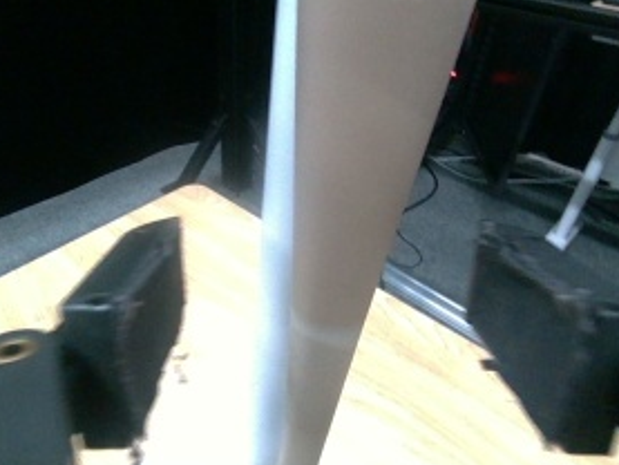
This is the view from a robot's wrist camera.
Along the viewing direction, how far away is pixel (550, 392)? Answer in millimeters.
77 mm
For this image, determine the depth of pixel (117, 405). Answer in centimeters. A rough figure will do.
7 cm
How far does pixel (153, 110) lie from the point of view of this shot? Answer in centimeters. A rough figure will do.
158 cm
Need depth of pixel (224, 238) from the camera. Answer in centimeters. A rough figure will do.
59 cm
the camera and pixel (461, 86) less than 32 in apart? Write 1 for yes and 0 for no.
0
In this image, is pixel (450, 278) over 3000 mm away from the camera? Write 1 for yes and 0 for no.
0
